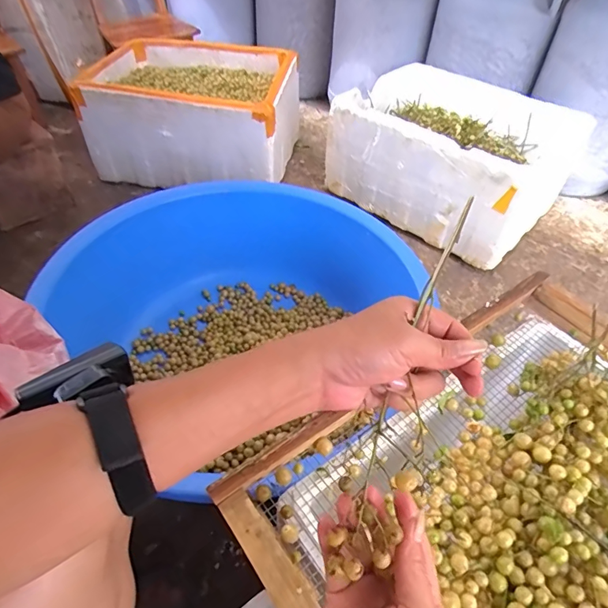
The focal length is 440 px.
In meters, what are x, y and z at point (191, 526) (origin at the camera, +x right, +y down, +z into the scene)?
(-0.194, 0.385, 0.756)

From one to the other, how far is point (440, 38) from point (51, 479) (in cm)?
148.4

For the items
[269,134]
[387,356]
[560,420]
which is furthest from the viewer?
[269,134]

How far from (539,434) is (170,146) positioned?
1.133 m

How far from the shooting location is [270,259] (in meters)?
1.088

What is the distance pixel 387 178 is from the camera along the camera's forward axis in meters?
1.189

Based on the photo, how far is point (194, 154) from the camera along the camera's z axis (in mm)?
1246

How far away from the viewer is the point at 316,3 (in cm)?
139.9

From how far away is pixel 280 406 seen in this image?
290 millimetres

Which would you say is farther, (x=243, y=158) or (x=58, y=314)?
(x=243, y=158)

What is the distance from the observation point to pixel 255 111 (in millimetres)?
1087

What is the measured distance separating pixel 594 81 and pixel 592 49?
79 millimetres

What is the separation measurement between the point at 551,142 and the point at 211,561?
1.330 m

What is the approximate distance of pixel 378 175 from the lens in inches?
47.24

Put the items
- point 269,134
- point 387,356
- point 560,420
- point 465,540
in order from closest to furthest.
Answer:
1. point 387,356
2. point 465,540
3. point 560,420
4. point 269,134

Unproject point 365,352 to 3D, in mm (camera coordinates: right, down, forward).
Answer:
(41, 33, 292)

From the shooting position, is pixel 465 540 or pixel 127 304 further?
pixel 127 304

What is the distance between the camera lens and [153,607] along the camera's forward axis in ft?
2.026

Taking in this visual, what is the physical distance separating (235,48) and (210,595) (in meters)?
1.405

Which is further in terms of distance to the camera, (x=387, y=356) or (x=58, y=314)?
(x=58, y=314)

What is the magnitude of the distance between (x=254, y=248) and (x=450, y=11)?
91.1cm

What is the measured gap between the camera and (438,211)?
114.3 cm

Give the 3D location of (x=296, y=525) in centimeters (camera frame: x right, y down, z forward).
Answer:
(-0.7, 22.7, 44.8)
